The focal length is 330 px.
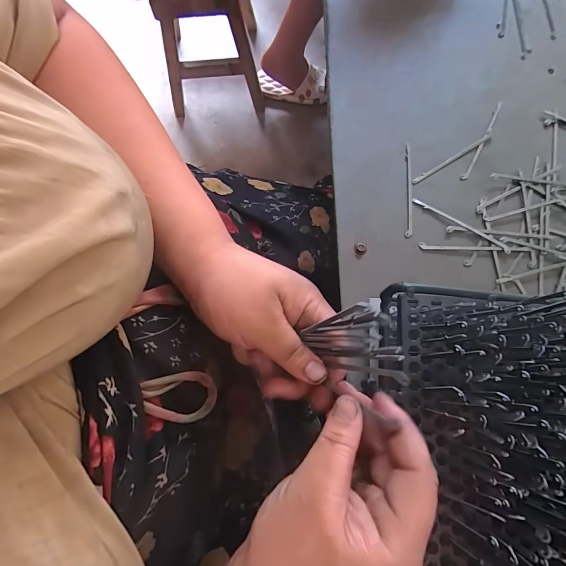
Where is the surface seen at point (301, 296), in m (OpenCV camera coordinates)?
(0.012, 0.009, 0.215)

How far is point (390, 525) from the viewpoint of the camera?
0.16m

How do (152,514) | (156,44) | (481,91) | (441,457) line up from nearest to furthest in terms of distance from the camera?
(152,514), (441,457), (481,91), (156,44)

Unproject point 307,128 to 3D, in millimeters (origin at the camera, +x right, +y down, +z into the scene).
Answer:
(71, -442, 954)

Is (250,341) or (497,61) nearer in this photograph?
(250,341)

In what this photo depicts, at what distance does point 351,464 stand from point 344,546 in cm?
3.6

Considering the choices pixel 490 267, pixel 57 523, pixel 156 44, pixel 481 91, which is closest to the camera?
pixel 57 523

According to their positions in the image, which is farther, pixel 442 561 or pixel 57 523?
pixel 442 561

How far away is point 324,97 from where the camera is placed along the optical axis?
3.173ft

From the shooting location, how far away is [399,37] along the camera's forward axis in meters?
0.41

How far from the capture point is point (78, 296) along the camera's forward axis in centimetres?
13.1

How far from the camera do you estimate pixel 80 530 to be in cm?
14.9

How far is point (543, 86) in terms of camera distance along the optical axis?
1.315 ft

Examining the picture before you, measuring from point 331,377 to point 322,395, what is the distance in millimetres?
15

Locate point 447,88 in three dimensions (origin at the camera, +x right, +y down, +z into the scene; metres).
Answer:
(0.192, -0.227, 0.390)

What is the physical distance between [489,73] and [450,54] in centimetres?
5.2

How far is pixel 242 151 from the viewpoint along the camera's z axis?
38.56 inches

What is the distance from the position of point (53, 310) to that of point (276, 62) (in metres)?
0.97

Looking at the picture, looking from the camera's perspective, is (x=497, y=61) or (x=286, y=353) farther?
(x=497, y=61)

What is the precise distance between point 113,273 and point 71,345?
35mm

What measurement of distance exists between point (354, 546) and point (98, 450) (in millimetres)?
136

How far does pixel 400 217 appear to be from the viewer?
14.25 inches

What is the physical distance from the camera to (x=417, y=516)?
6.11 inches
